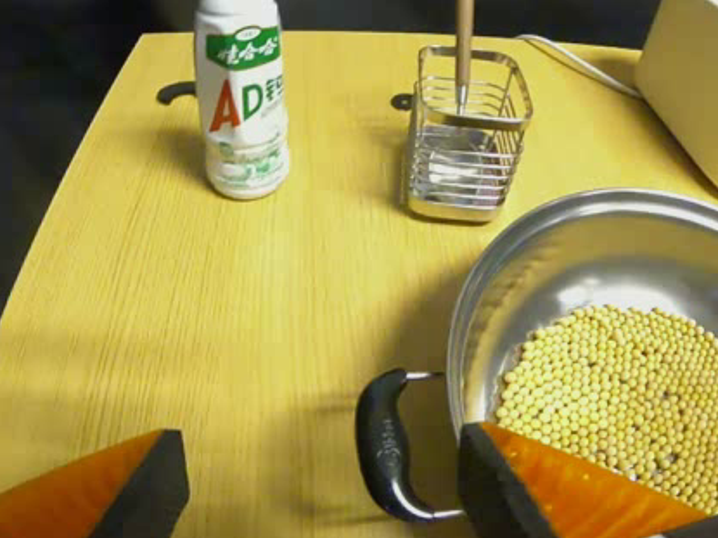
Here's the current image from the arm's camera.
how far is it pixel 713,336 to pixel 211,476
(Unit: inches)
12.3 inches.
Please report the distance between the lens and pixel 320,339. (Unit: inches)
12.9 inches.
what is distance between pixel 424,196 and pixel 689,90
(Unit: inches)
12.5 inches.
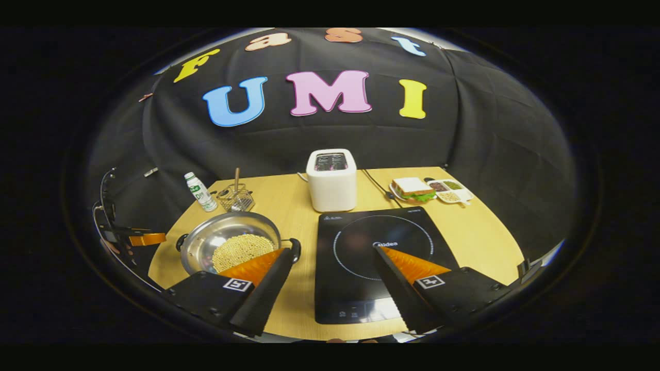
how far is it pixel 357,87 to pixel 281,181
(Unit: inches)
25.3 inches.
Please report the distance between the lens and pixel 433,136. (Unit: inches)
27.8 inches.
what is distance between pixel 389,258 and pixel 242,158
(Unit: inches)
36.2 inches.
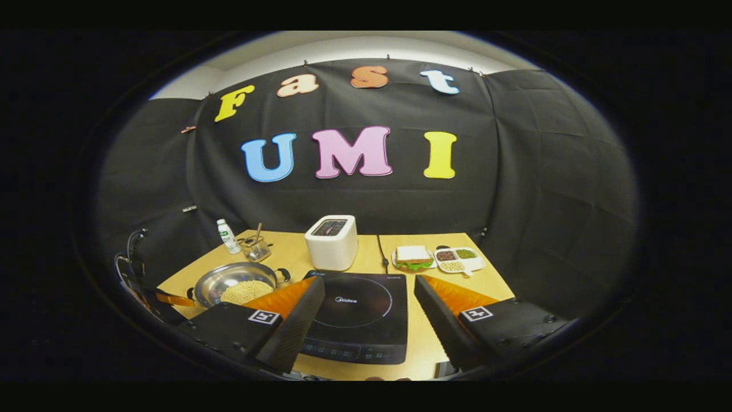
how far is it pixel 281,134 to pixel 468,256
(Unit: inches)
44.9 inches.
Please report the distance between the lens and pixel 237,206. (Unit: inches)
35.6 inches.
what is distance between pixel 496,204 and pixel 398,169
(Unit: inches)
24.6 inches.
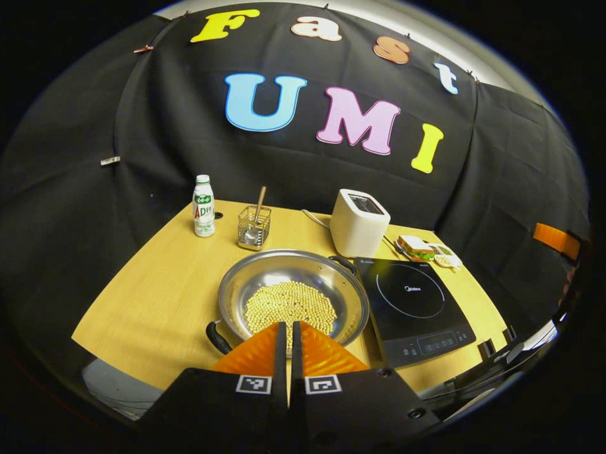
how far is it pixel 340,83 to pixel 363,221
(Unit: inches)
27.3 inches.
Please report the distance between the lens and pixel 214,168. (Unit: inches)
31.3 inches.
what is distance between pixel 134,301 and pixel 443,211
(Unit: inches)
57.8 inches.
